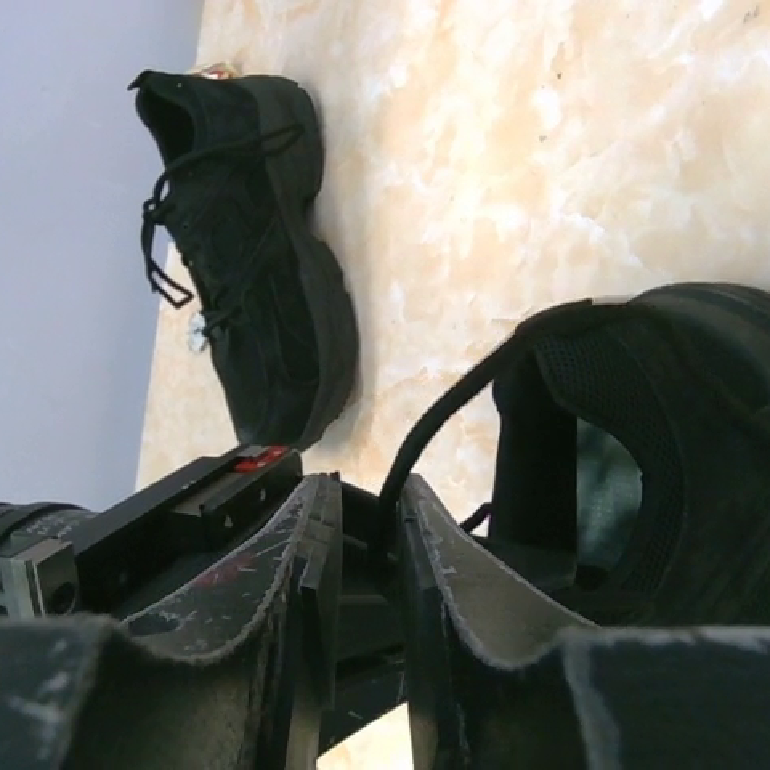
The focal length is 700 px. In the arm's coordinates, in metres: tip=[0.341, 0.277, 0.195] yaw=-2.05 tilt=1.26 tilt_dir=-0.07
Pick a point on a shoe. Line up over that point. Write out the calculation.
Shoe: pixel (235, 127)
Spot straight below the gripper: (733, 503)
Error right in the picture: about -0.258 m
Error up in the picture: about 0.242 m
Picture right, in the arm's axes = (cos(yaw), sin(yaw)) = (cos(-2.05), sin(-2.05)) = (-0.461, -0.887)
Picture up, in the arm's axes = (-sin(yaw), cos(yaw)) = (0.887, -0.461)
Move = error right * picture right + error up * picture up = -0.258 * (-0.461, -0.887) + 0.242 * (0.887, -0.461) = (0.334, 0.117) m
Goal = tip + move = (0.341, 0.277) + (0.334, 0.117) = (0.675, 0.394) m
Length of the move = sqrt(0.334^2 + 0.117^2) = 0.354 m
Already lined up (within 0.02 m)? 0.354 >= 0.02, so no
